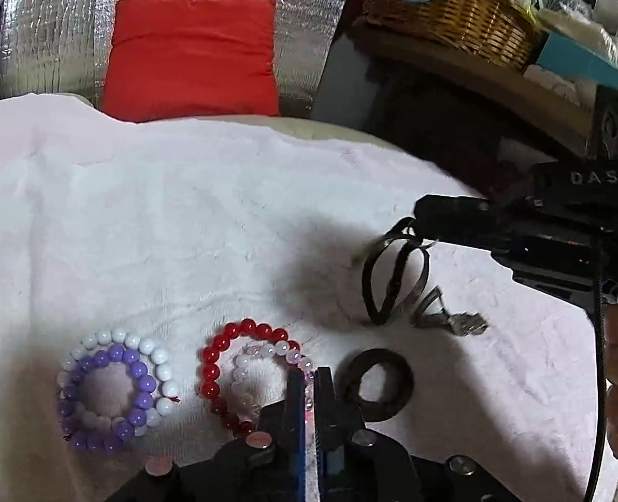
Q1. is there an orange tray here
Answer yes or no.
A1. no

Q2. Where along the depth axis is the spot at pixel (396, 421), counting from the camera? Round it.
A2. The spot at pixel (396, 421) has a depth from the camera of 16 centimeters.

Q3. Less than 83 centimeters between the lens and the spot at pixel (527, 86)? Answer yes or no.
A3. yes

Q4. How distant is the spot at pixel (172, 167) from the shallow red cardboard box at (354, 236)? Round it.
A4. I can't see the shallow red cardboard box here.

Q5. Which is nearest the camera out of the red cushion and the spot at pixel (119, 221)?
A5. Of the red cushion and the spot at pixel (119, 221), nearest the camera position is the spot at pixel (119, 221).

